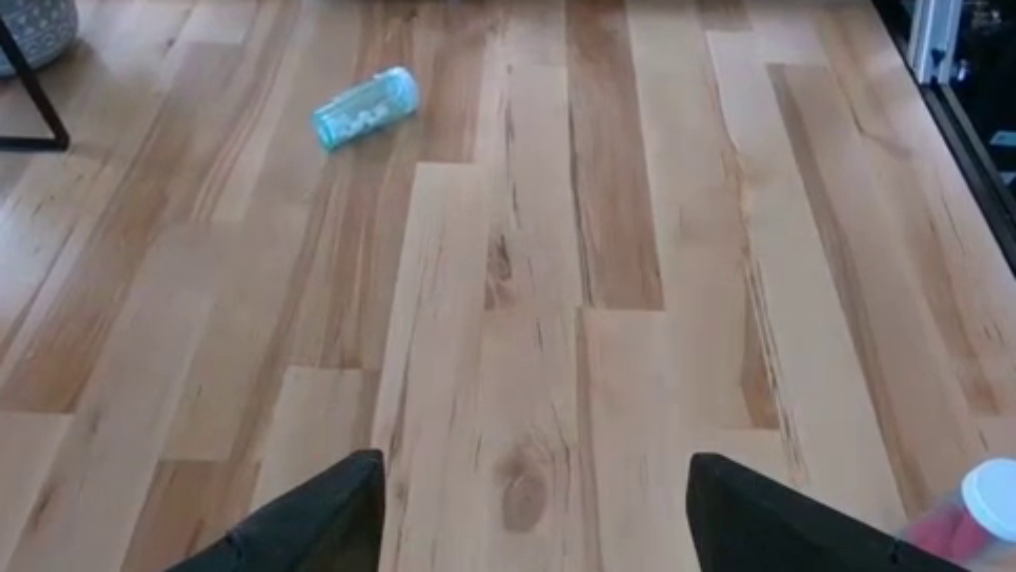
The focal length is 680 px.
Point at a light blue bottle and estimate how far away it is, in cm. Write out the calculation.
Pixel: (379, 101)
Endpoints: (316, 133), (416, 83)
Apparent size = √((416 - 316)² + (133 - 83)²) = 112 px
Physical size ≈ 6.6 cm
Distance = focal length · physical size / apparent size = 680 · 6.6 / 112 = 40.1 cm
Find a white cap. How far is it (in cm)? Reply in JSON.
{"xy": [1010, 497], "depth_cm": 21.4}
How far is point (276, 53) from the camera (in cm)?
45.5
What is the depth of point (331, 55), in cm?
45.4
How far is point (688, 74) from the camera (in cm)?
44.3
